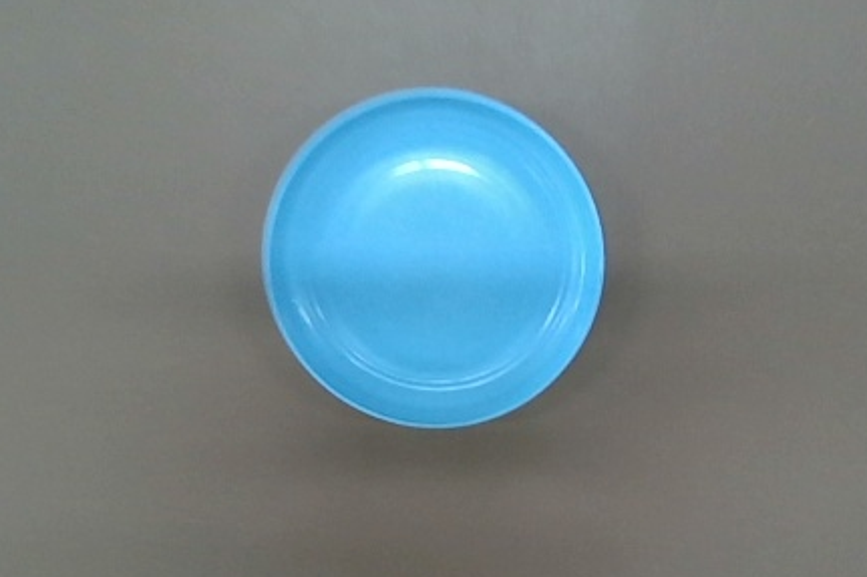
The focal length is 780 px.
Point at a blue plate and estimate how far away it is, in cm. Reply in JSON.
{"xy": [435, 236], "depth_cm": 46.6}
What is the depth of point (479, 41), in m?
0.43
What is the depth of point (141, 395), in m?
0.51
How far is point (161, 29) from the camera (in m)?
0.43
